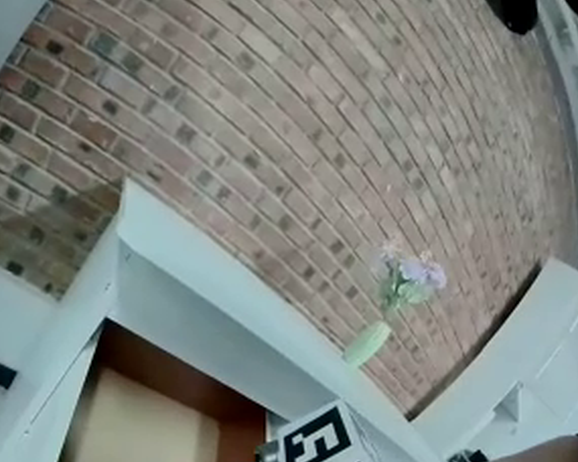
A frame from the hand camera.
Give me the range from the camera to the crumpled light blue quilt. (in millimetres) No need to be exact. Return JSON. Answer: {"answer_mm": null}
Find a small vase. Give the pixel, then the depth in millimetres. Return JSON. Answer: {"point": [370, 347], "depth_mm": 780}
